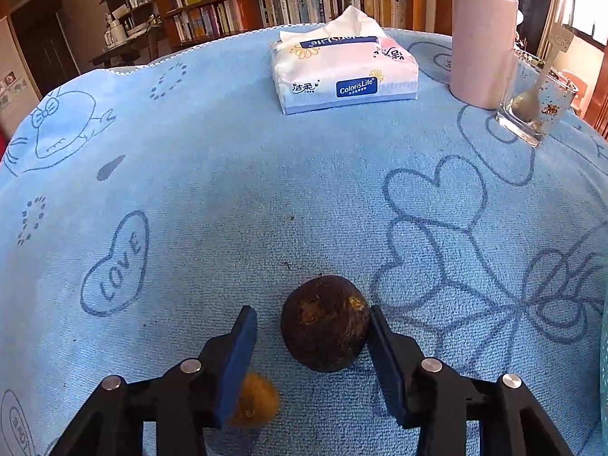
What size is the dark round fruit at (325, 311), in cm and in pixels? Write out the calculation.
Real size: about 4.0 cm
Edge pixels: (317, 371), (331, 275)
Size in the image = sqrt((331 - 317)^2 + (371 - 275)^2) = 97 px
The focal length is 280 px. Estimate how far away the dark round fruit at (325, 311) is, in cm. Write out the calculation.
Depth = focal length * real size / size in the image = 280 * 4.0 / 97 = 11.5 cm
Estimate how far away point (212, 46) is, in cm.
30.3
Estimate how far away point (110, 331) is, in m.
0.133
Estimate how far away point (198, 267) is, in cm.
15.0
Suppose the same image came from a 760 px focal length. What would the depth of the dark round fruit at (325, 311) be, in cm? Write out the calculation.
Depth = focal length * real size / size in the image = 760 * 4.0 / 97 = 31.3 cm
